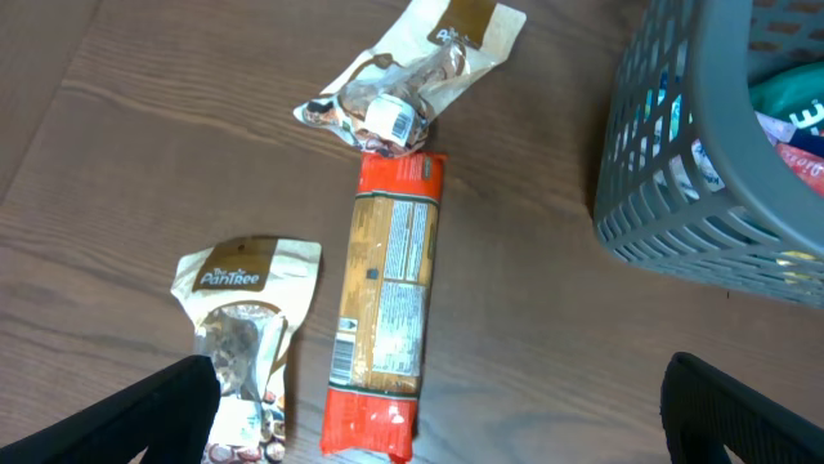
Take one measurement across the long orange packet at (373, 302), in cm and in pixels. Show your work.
Real size: about 7.9 cm
Edge pixels: (341, 299), (425, 308)
Size in pixels = sqrt((425 - 341)^2 + (308 - 299)^2) = 84 px
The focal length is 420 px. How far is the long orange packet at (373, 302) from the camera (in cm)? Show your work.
Depth = focal length * real size / size in pixels = 420 * 7.9 / 84 = 39.5 cm
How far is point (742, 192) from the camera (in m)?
0.14
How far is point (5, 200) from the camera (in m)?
0.47
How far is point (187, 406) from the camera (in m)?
0.09
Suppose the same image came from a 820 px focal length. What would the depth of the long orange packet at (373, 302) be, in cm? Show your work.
Depth = focal length * real size / size in pixels = 820 * 7.9 / 84 = 77.1 cm
